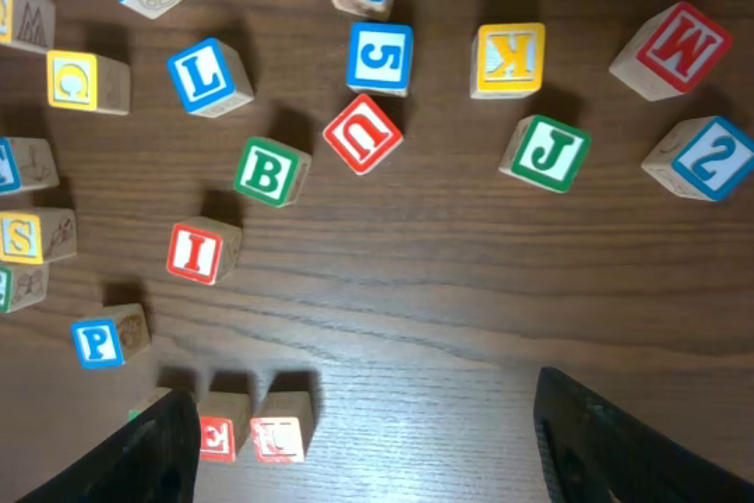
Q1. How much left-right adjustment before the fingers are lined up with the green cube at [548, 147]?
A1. 9.3 cm to the right.

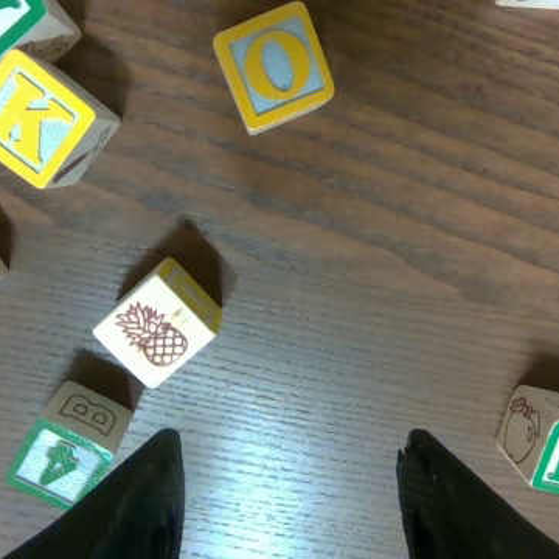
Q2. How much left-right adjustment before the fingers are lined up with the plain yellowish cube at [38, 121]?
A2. 7.4 cm to the left.

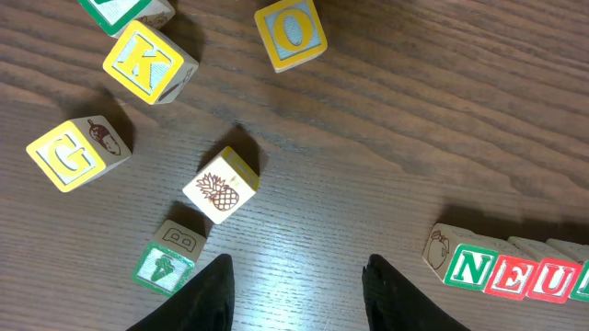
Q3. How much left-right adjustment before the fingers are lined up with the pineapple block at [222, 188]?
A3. 4.0 cm to the left.

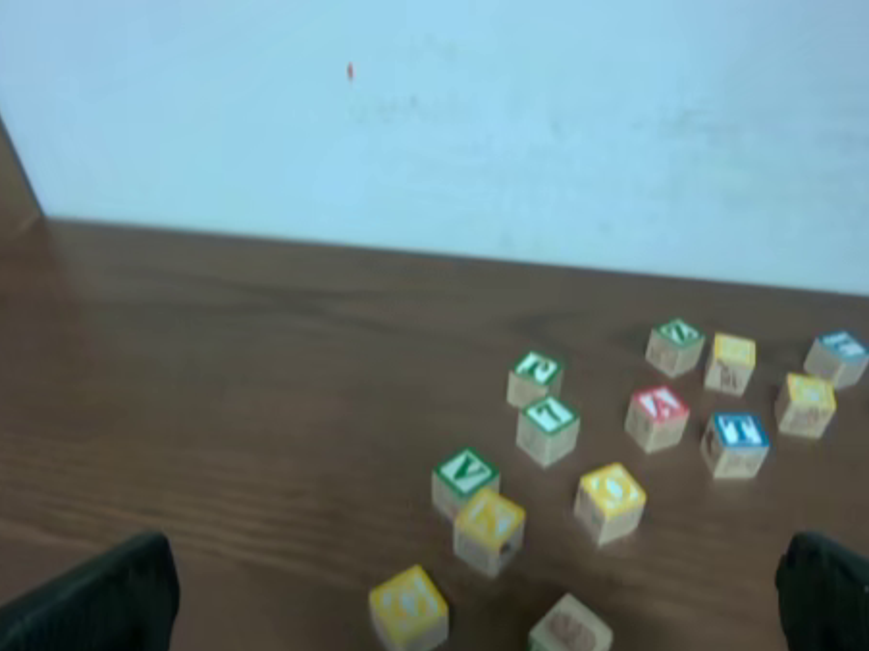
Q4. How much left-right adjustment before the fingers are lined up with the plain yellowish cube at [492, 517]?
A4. 1.1 cm to the right.

